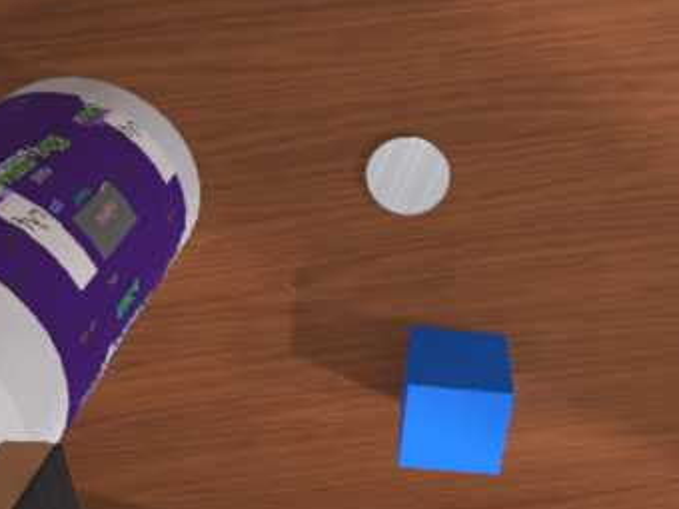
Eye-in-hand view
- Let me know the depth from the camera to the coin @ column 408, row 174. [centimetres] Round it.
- Its depth is about 23 centimetres.
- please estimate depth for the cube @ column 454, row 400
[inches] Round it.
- 9 inches.
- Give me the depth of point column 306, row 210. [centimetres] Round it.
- I'd estimate 24 centimetres.
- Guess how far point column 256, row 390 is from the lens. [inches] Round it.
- Estimated at 11 inches.
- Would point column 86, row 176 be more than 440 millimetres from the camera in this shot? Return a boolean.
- false
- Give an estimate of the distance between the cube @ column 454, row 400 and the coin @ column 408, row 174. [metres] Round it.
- Estimated: 0.07 metres.
